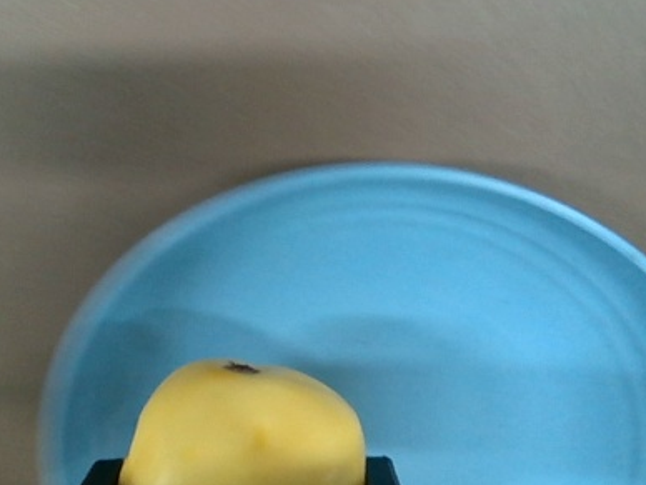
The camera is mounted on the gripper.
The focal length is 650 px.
**Question:** quick check: pixel <185, 424> or pixel <42, 110> closer to cam?
Options: pixel <185, 424> | pixel <42, 110>
**Answer:** pixel <185, 424>

**Question:** Say whether pixel <593, 255> is located less than 0.39 m from the camera that shot this.
Options: Yes | No
**Answer:** Yes

**Question:** Less than 0.4 m from the camera: is that where pixel <377, 384> is?
Options: Yes | No
**Answer:** Yes

**Question:** Length of the straight line joining pixel <185, 424> and pixel <42, 110>?
Options: 0.108 m | 0.155 m | 0.076 m
**Answer:** 0.108 m

**Question:** Estimate the distance between the camera and pixel <630, 205>.
Options: 0.297 m | 0.781 m | 0.183 m | 0.482 m
**Answer:** 0.183 m

